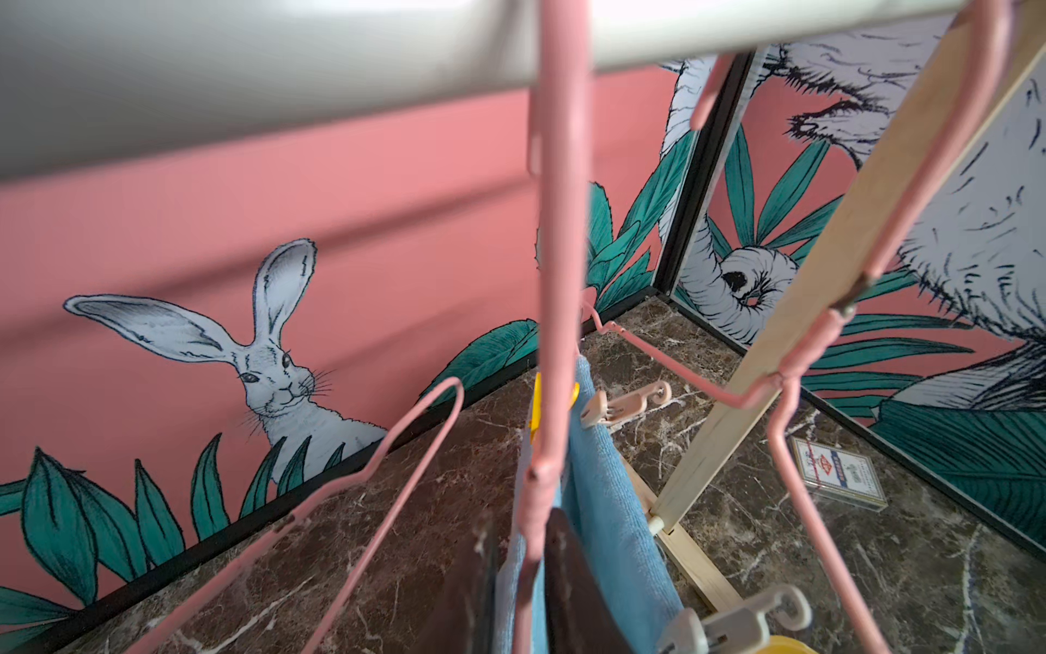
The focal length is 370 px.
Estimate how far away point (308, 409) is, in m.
0.425
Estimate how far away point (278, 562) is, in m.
0.395
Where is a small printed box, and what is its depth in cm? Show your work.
Position in the image: (840, 478)
Endpoints: (831, 498), (845, 451)
Apparent size = √((845 - 831)² + (498 - 451)²) = 49 px
Physical size ≈ 6.2 cm
Distance = focal length × physical size / apparent size = 370 × 6.2 / 49 = 46.8 cm
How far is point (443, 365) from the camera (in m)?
0.522
